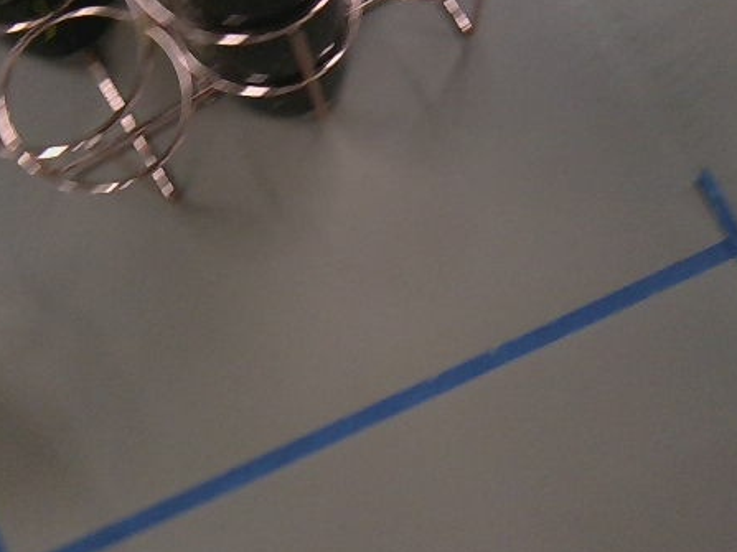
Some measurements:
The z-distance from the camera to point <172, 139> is 39cm.
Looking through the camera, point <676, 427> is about 37cm away.
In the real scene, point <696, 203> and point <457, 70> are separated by 14cm, point to point.
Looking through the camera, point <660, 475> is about 37cm away.
